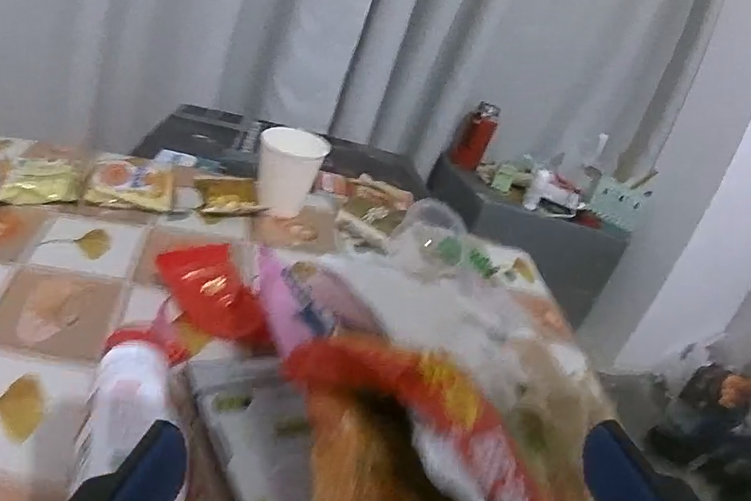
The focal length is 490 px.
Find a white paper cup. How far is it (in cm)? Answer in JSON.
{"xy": [290, 170], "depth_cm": 51.9}
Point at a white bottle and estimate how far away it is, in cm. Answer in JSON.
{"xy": [124, 395], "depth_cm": 21.2}
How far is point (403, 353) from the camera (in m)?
0.212
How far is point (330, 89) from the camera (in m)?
1.106
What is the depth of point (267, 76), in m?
1.110
